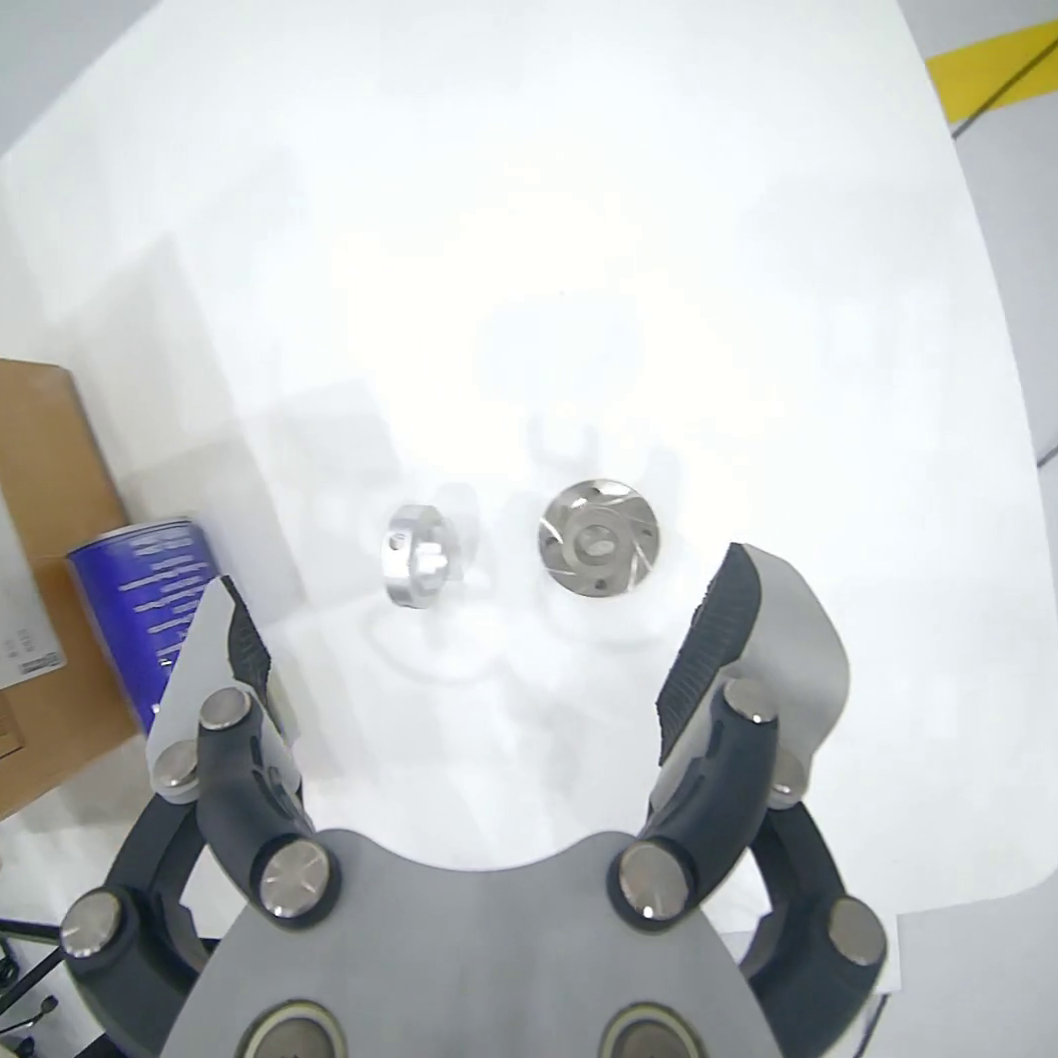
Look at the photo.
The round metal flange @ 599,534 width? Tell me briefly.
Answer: The width across the round metal flange @ 599,534 works out to 2.3 inches.
